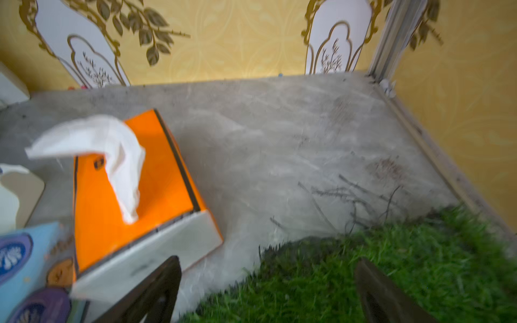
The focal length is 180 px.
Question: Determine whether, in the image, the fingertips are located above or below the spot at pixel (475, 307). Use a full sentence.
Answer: In the image, the fingertips are above the spot at pixel (475, 307).

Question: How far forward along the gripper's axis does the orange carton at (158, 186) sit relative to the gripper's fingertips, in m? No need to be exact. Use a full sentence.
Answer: Projected onto the approach axis, the distance from the fingertips to the orange carton at (158, 186) comes to 0.06 m.

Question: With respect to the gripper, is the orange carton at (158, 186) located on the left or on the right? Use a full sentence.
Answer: Relative to my fingers, the orange carton at (158, 186) is on my left.

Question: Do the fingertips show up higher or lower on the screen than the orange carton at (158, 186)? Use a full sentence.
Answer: In the picture, the fingertips appear lower than the orange carton at (158, 186).

